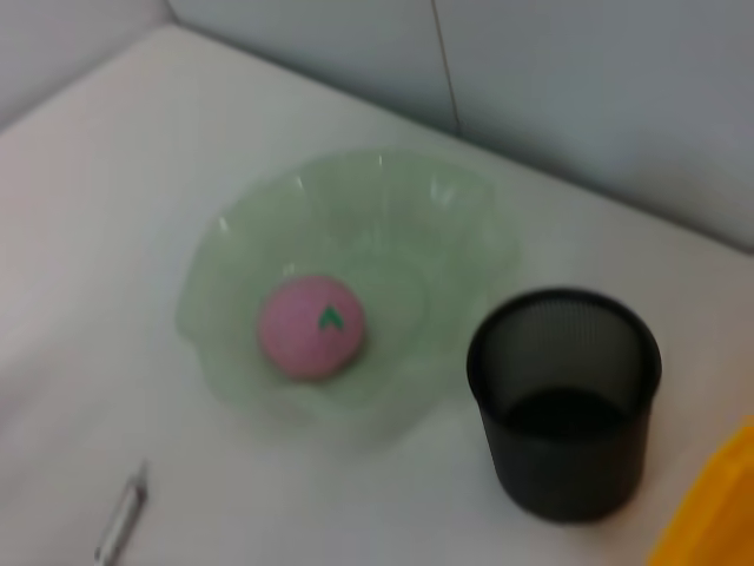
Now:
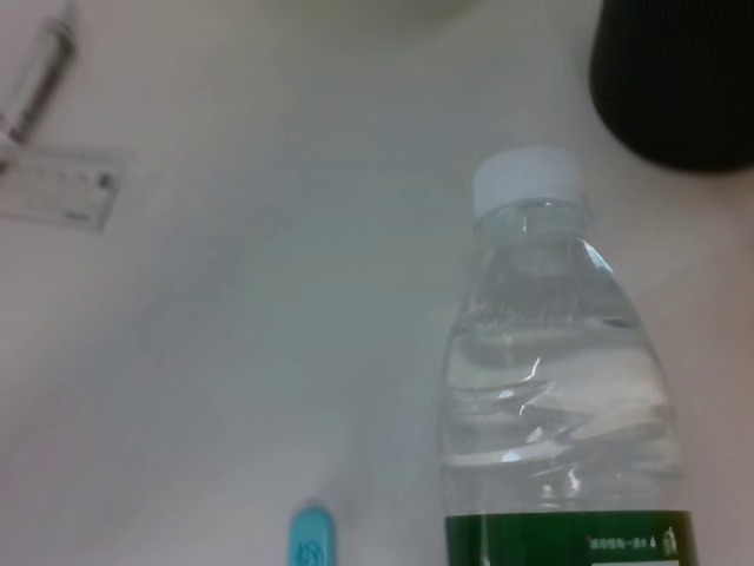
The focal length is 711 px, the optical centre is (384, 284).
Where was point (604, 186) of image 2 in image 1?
[521, 545]
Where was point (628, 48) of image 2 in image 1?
[504, 464]
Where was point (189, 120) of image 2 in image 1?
[230, 536]
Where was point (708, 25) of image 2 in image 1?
[534, 461]
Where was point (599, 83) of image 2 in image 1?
[499, 475]
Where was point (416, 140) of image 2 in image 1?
[389, 527]
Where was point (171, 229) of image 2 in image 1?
out of view
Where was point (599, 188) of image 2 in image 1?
[517, 547]
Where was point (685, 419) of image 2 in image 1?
out of view
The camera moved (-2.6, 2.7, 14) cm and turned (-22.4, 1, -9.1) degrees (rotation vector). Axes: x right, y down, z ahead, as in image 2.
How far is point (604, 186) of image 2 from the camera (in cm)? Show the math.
Same point in image 1: (521, 545)
Lens distortion: small
Corrected for the turn = (521, 545) rotated by (22.4, -1, 9.1) degrees = (481, 273)
Shift in x = 481 - 604 = -123 px
Pixels from centre = 481 - 384 = 97 px
Depth = (focal length * move right - pixels from centre * move ahead) / shift = (711 * (-2.6) - 97 * 14) / (-123) = (-1848.6 - 1358) / (-123) = -3206.6 / (-123) = 26.1 cm
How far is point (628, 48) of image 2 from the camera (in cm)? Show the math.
Same point in image 1: (504, 464)
Lens distortion: small
Corrected for the turn = (504, 464) rotated by (22.4, -1, 9.1) degrees = (481, 198)
Shift in y = 198 - 48 = 150 px
Pixels from centre = 198 - 284 = -86 px
Depth = (focal length * move down - pixels from centre * move ahead) / shift = (711 * 2.7 - (-86) * 14) / 150 = (1919.7 - (-1204)) / 150 = 3123.7 / 150 = 20.8 cm
